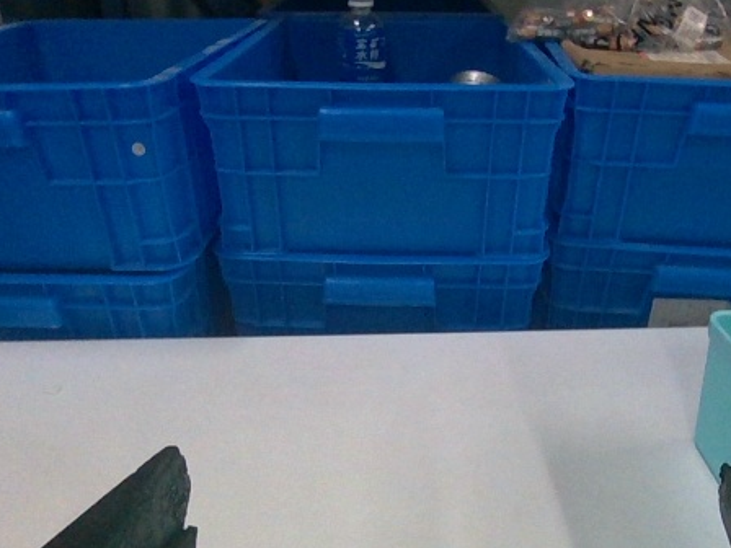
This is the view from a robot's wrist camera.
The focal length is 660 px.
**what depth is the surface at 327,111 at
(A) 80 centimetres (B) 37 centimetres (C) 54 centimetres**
(C)

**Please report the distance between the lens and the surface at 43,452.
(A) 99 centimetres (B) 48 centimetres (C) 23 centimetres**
(B)

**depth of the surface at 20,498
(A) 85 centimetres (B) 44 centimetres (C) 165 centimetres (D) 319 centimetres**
(B)

